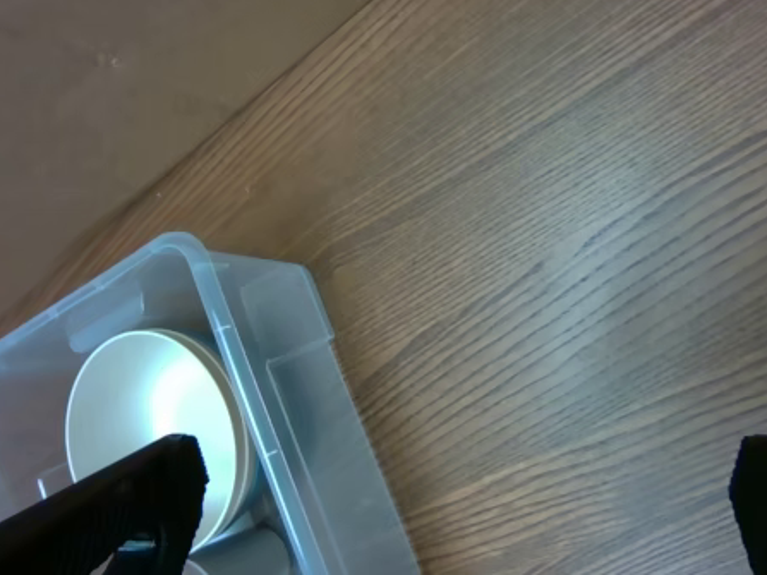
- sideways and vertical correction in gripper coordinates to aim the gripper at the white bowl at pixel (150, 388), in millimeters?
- It's 250 mm to the left and 203 mm down in the gripper's frame.
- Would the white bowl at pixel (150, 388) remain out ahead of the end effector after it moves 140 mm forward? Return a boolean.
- True
